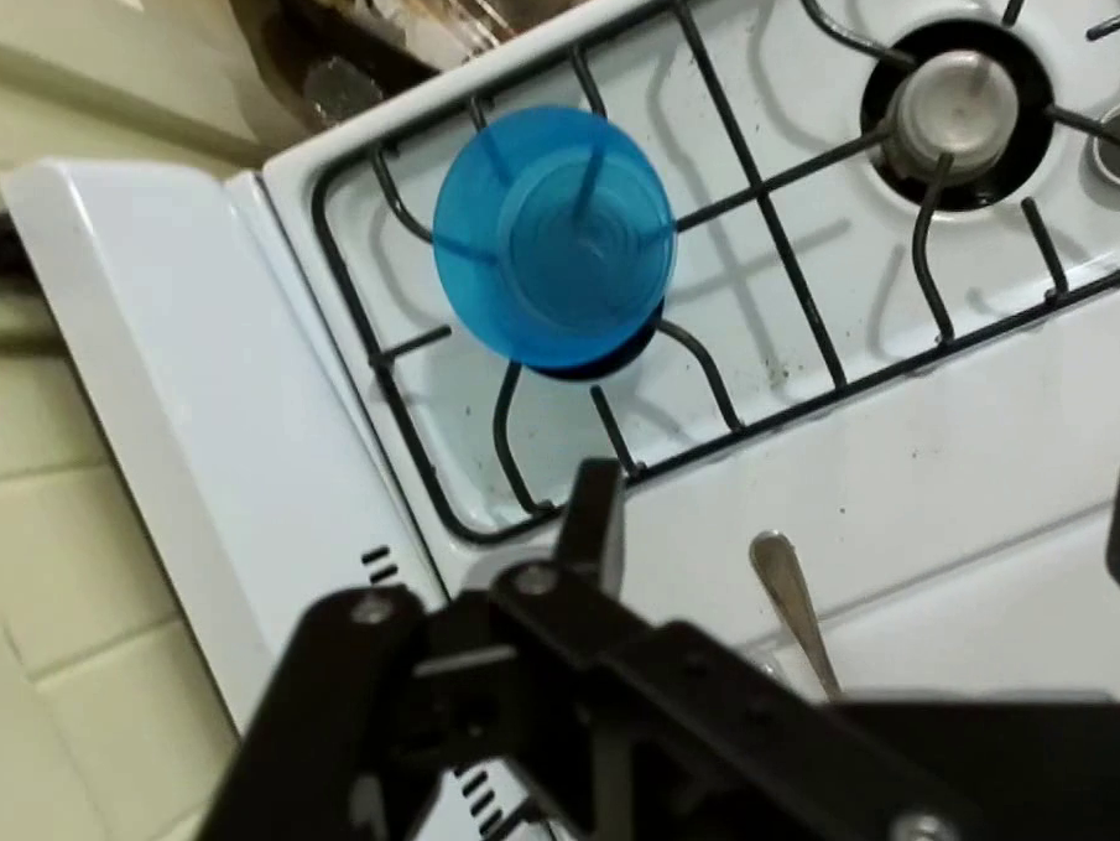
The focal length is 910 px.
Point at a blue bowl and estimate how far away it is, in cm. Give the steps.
Location: (563, 240)
Edge pixels: (478, 132), (627, 344)
Size in pixels = √((627 - 478)² + (344 - 132)²) = 259 px
Physical size ≈ 12.9 cm
Depth = focal length × physical size / size in pixels = 910 × 12.9 / 259 = 45.3 cm
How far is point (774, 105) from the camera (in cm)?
48.8
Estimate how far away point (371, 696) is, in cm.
9.3
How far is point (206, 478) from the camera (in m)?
0.41
